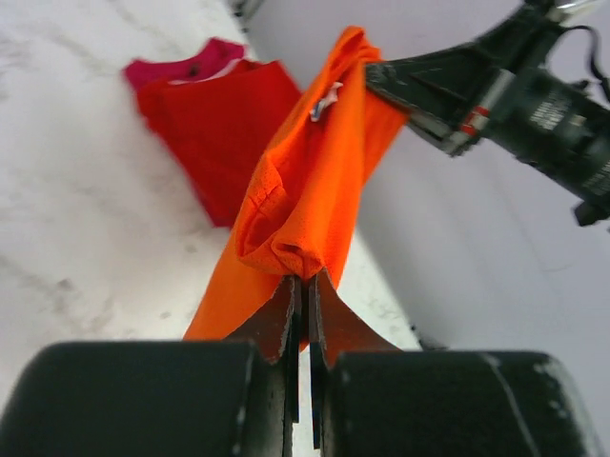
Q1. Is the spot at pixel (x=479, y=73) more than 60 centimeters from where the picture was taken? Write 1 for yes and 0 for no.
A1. 0

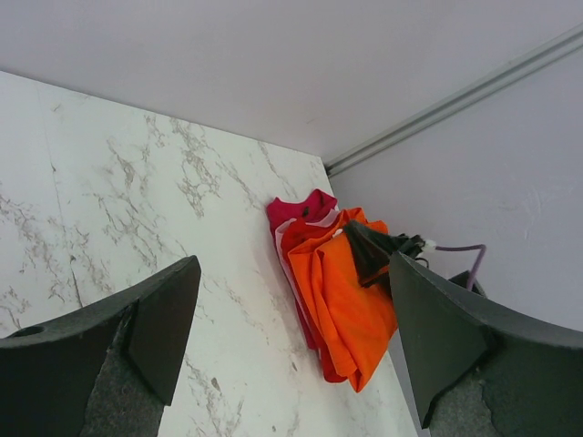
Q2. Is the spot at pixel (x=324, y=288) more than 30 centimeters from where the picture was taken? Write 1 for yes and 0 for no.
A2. 1

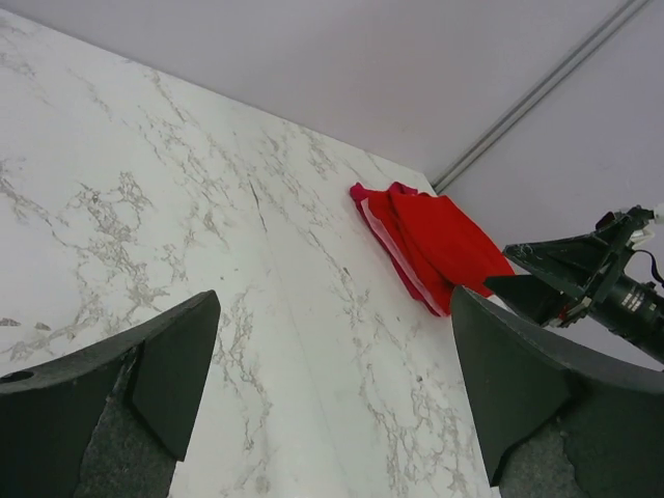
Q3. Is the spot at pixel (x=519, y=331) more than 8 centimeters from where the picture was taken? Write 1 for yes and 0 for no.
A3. 1

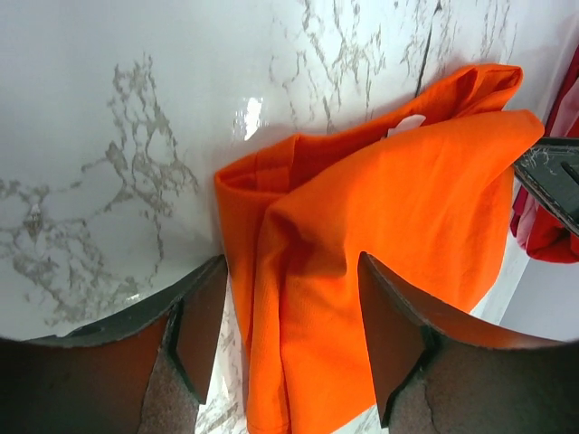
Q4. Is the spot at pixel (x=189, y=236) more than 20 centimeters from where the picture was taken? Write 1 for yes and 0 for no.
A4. 0

